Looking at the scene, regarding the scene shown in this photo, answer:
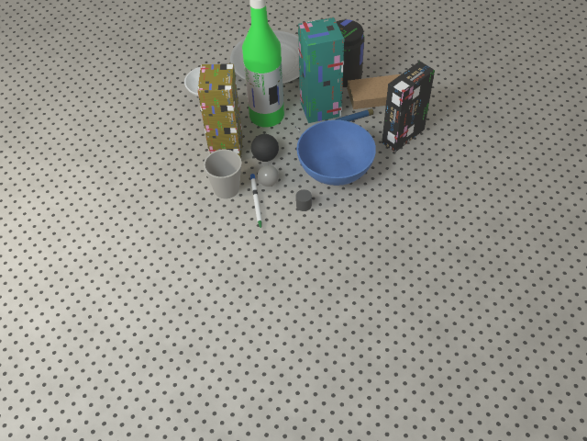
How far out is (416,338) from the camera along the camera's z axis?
1185mm

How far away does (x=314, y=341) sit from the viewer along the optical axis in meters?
1.187

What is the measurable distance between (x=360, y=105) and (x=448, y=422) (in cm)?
70.9

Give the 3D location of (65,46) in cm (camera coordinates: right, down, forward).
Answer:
(-54.8, -41.8, 167.3)

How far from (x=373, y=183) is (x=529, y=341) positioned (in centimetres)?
42.5

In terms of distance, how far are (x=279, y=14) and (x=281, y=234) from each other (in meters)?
0.672

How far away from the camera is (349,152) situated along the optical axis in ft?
4.693

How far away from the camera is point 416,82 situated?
4.347 ft

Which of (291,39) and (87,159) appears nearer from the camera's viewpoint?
(87,159)

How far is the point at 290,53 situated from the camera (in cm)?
162.9

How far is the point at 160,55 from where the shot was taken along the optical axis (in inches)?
64.71

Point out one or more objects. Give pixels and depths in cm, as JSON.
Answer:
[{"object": "marker", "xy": [357, 115], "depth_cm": 149.0}, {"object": "bowl", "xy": [336, 152], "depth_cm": 143.7}]

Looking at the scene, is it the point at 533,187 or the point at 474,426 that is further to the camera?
the point at 533,187

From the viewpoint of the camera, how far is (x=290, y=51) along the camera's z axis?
1.633 m

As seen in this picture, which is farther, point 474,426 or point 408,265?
point 408,265

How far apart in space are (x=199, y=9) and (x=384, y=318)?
3.161 ft

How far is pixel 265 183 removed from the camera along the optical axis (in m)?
1.369

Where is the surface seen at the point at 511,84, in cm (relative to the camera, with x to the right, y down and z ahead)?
(48.6, -30.2, 155.2)
